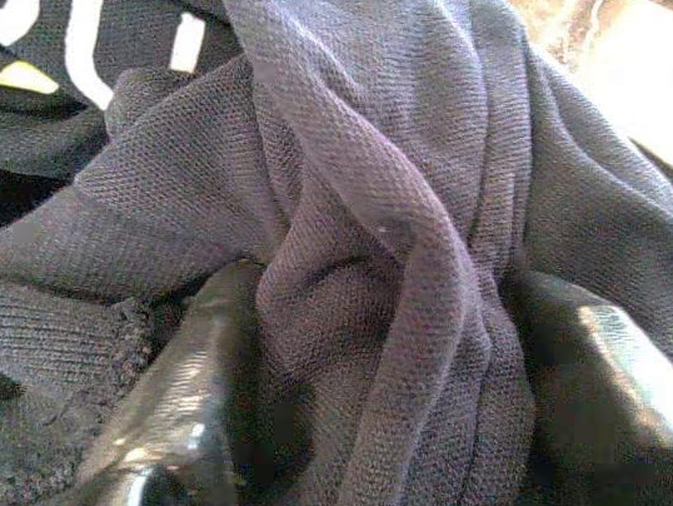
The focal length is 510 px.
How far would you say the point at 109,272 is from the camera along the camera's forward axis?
97 millimetres

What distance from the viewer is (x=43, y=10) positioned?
0.105m

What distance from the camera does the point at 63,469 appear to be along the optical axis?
8.8 centimetres

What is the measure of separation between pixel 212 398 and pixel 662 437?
0.173ft

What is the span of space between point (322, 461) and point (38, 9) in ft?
0.338

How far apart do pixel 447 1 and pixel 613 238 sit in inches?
2.41

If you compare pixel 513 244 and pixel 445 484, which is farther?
pixel 513 244

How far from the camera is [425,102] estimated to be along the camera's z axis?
9.2 cm

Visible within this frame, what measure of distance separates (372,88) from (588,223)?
4.9 cm

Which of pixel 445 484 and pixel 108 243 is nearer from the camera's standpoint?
pixel 445 484

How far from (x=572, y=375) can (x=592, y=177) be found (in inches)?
1.76

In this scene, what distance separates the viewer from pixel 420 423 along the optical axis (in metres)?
0.064

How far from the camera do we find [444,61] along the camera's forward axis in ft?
0.313

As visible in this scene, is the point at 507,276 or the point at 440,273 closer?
the point at 440,273

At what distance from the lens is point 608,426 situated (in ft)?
0.197

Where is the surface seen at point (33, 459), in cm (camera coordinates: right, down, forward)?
(-5.4, 3.6, 9.1)

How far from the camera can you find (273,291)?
0.084 meters

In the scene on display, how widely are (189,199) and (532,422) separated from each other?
7.0 centimetres

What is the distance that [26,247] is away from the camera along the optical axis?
9.6 cm

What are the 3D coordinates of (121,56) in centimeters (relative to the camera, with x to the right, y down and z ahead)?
(-4.4, -4.1, 10.7)

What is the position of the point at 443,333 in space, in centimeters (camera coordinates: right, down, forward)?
(1.4, 1.0, 6.5)
